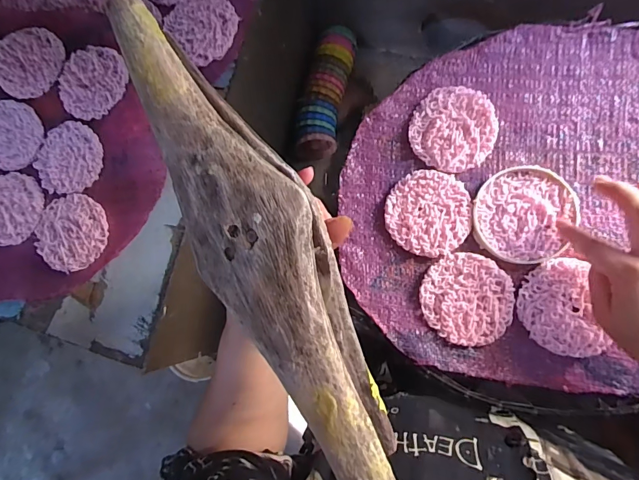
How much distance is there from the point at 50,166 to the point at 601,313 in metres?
0.53

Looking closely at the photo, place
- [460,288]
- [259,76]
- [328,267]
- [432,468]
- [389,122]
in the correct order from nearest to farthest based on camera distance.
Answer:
[328,267], [432,468], [460,288], [389,122], [259,76]

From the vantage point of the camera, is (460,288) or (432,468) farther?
(460,288)

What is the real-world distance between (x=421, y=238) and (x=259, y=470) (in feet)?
0.79

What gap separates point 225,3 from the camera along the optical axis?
411 mm

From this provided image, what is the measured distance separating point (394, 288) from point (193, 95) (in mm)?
249

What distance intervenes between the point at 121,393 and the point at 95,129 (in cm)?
125.8

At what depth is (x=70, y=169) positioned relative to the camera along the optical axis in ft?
1.33

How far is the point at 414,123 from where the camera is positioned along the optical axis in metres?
0.39

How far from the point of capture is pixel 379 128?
0.40 metres

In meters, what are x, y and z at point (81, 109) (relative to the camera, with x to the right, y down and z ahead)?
(-0.255, -0.139, 0.409)

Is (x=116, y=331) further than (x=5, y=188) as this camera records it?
No

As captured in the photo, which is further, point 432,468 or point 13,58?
point 13,58

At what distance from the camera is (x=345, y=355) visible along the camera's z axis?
20.6cm

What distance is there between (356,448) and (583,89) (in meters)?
0.39

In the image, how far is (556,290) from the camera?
1.143 feet

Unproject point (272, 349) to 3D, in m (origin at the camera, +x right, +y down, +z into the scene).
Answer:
(-0.024, 0.055, 0.191)

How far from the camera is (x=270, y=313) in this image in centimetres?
19.0

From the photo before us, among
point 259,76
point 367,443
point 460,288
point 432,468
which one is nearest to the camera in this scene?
point 367,443

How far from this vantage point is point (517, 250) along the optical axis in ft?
1.19

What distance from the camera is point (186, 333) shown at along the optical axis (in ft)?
1.44

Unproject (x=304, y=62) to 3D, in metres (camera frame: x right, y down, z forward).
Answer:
(-0.024, -0.261, 0.589)

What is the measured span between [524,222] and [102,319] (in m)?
0.42
